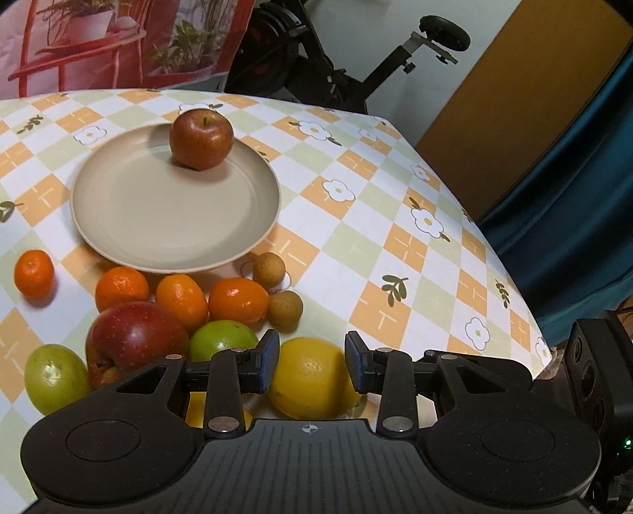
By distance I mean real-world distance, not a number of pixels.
The point at [126, 403] to the point at [395, 186], how far?
429 mm

The point at [415, 112] vs the point at [311, 133], which is nearer the lens?
The point at [311, 133] is the nearer one.

Out of the point at [273, 499] and the point at [126, 403], which is closer in?
The point at [273, 499].

Guess how far the point at [256, 285] is from the lens.
Roughly 205 mm.

In terms of distance from the camera, does the point at [395, 186] exceed the point at [478, 350]? Return a boolean.
true

Measure the straight-line distance from the point at [311, 133] to the point at [415, 112].
1105 mm

